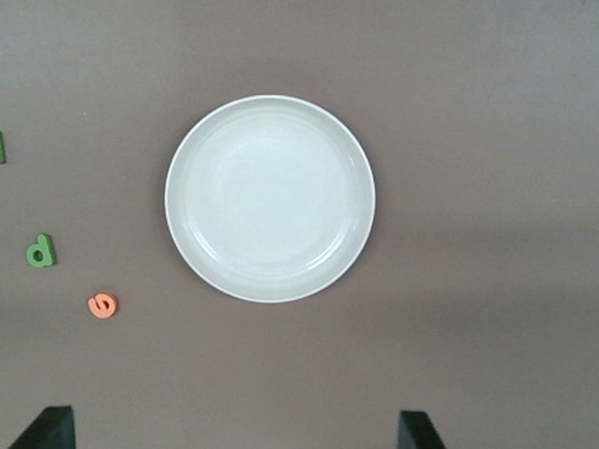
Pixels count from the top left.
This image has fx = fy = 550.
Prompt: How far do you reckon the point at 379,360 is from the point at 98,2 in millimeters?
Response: 448 millimetres

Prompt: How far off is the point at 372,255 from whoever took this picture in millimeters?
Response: 558 millimetres

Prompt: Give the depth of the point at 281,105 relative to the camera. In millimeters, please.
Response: 507 millimetres

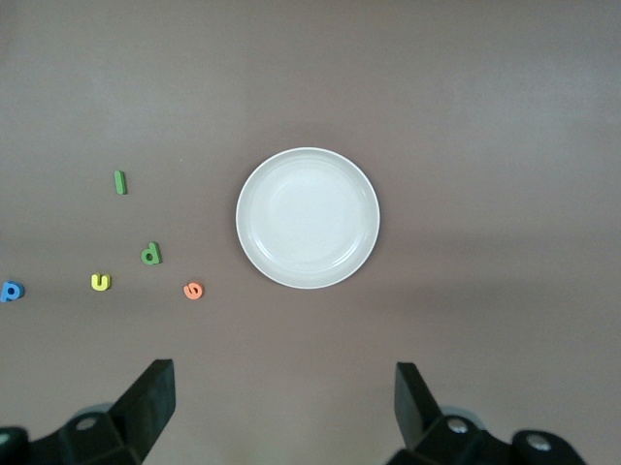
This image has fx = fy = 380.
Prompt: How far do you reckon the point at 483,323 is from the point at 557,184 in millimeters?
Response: 231 millimetres

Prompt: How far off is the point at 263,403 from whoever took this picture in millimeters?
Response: 601 millimetres

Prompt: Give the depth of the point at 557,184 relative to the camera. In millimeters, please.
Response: 536 millimetres

